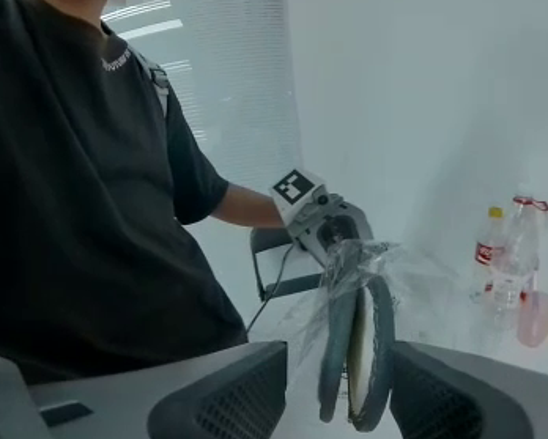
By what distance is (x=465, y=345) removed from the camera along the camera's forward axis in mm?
341

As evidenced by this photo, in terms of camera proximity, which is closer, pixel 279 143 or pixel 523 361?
pixel 523 361

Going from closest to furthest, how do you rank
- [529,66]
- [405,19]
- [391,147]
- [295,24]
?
1. [529,66]
2. [405,19]
3. [391,147]
4. [295,24]

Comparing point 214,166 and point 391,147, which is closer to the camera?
point 391,147

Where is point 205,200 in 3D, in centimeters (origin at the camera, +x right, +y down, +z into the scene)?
(-13.4, -3.7, 47.9)

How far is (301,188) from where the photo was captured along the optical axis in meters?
0.37

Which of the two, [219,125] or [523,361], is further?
[219,125]

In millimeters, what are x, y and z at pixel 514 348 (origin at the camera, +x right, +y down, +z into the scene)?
(447, 261, 275)

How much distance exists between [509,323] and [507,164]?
331 millimetres

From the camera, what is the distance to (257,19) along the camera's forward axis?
3.553 ft

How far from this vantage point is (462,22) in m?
0.32

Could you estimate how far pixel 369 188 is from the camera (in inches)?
33.67

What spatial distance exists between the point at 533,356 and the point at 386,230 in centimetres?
61.2

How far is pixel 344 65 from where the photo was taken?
0.82m

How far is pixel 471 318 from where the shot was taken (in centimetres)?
38.9

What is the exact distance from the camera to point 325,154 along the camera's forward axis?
1208mm

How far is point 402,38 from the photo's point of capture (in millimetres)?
507

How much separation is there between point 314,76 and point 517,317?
4.240 ft

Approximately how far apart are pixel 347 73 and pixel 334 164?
0.42 meters

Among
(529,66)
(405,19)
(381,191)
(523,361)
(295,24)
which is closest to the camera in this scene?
(529,66)

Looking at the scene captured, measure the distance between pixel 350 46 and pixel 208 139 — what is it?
0.85 meters

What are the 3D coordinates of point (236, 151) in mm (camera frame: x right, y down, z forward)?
(-208, -365, 1311)

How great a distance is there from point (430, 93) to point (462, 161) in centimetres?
19.8
